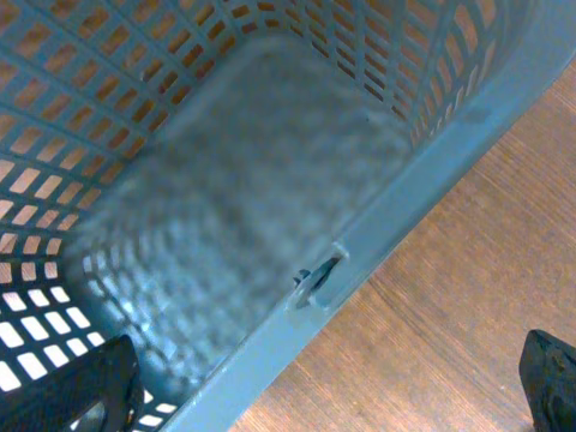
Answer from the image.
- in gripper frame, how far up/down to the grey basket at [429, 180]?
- The up/down offset of the grey basket at [429, 180] from the tool axis, in gripper coordinates, is 2.6 centimeters up.
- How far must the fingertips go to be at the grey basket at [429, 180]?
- From the fingertips, the distance to the grey basket at [429, 180] comes to 6.5 centimeters.
